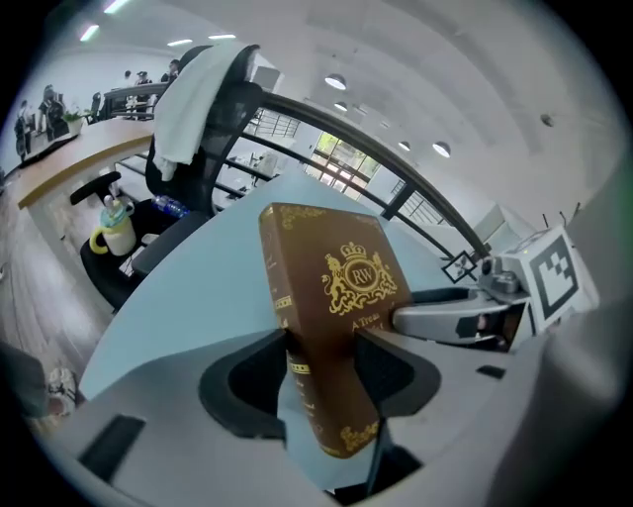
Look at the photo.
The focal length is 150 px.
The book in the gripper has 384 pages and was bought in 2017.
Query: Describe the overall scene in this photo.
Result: A gripper's dark-tipped jaws are around an ornate item standing on a pale blue surface, seen through a round wide-angle lens. Behind it is a bright indoor room with a dark railing, an office chair with a pale cloth over its back, and a wooden-topped desk. Ceiling lights hang overhead, and a few people are visible in the distance.
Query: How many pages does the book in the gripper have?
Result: 384 pages
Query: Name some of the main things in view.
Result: Book, gripper jaws, office chair, pale cloth, desk, railing, ceiling lights
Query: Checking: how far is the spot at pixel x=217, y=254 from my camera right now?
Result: 18.8cm
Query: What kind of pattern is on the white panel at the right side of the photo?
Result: A black and white square marker pattern
